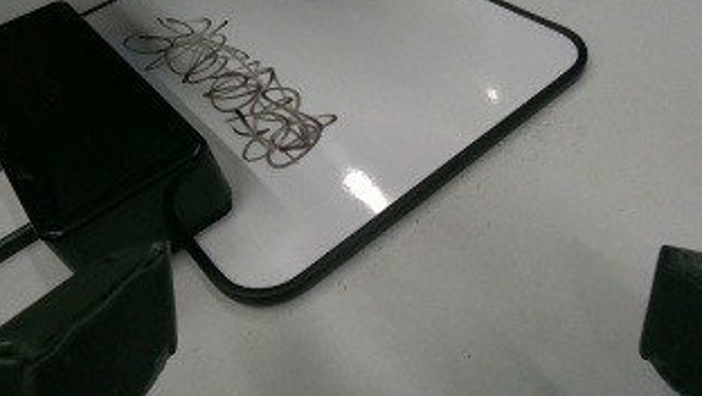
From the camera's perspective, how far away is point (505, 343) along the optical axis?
4.91 inches

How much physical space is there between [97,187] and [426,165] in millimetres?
96

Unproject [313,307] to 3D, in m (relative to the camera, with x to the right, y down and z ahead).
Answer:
(-0.011, 0.031, 0.139)

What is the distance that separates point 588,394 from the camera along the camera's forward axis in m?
0.11

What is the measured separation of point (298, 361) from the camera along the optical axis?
129mm

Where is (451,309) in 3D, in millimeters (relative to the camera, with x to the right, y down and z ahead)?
(27, 31, 133)

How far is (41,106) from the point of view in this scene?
155 mm

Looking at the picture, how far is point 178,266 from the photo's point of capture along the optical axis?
0.15 metres

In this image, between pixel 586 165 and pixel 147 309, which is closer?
pixel 147 309

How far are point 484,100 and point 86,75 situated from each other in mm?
136

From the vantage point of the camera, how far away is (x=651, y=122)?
0.16 meters

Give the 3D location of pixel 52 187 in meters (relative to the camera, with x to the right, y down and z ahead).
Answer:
(-0.079, -0.003, 0.131)

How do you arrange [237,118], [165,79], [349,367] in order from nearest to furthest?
[349,367], [237,118], [165,79]

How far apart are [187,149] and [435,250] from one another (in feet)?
0.25

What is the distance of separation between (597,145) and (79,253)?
0.16 meters

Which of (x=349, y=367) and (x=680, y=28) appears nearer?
(x=349, y=367)

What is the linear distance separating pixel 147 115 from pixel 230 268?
0.169ft

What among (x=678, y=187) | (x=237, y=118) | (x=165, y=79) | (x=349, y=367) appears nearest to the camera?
(x=349, y=367)

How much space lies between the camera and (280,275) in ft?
0.47

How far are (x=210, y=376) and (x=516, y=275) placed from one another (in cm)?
8.9

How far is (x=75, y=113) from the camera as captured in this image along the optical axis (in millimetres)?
151

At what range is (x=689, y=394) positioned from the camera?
0.08 metres

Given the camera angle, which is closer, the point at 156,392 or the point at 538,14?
the point at 156,392
